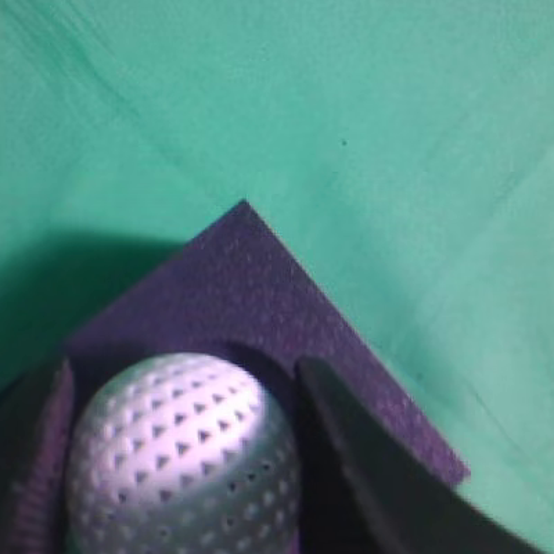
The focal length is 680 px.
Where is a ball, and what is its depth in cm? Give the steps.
Location: (186, 467)
Edges: (69, 461), (298, 461)
Apparent size = 298 - 69 = 229 px
Actual size: about 3.4 cm
Depth = focal length * actual size / apparent size = 680 * 3.4 / 229 = 10.1 cm
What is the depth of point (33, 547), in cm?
8.1
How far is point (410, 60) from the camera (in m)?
0.265
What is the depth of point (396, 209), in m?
0.252
